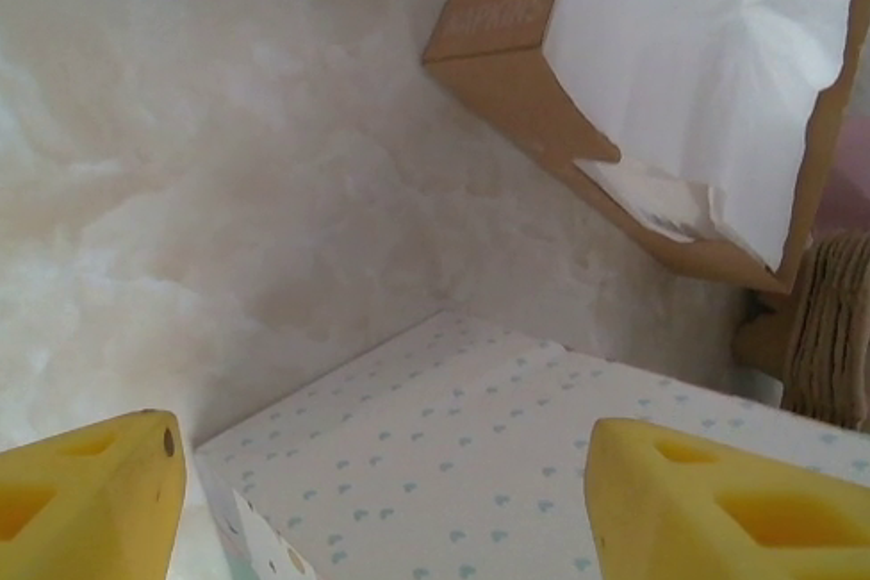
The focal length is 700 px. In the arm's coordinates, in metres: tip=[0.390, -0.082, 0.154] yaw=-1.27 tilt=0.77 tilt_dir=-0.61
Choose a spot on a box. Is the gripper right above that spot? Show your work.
Box: pixel (485, 49)
Going straight down, the gripper lands at: (98, 304)
Error right in the image ≈ 0.115 m
Error up in the image ≈ 0.081 m
Image right, in the arm's axes = (cos(yaw), sin(yaw)) = (cos(-1.27), sin(-1.27)) = (0.296, -0.955)
Image up, in the arm's axes = (-sin(yaw), cos(yaw)) = (0.955, 0.296)
Move = error right * image right + error up * image up = 0.115 * (0.296, -0.955) + 0.081 * (0.955, 0.296) = (0.111, -0.086) m
Goal = tip + move = (0.390, -0.082) + (0.111, -0.086) = (0.501, -0.168) m
Distance to move = sqrt(0.111^2 + (-0.086)^2) = 0.140 m
Lined up (within 0.02 m)? 0.140 >= 0.02, so no
